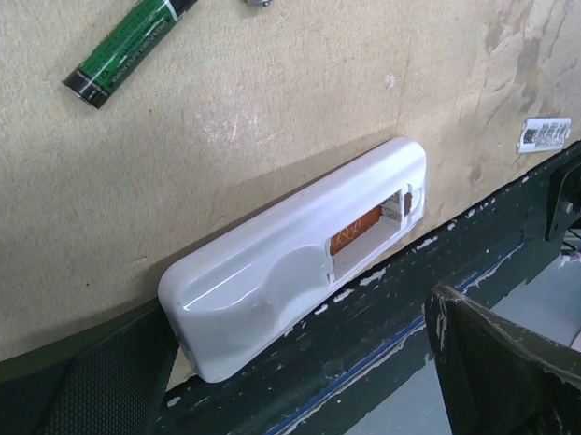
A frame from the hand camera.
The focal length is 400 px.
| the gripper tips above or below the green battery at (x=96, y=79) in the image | Below |
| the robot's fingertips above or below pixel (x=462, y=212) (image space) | Below |
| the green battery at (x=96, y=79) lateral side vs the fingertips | Left |
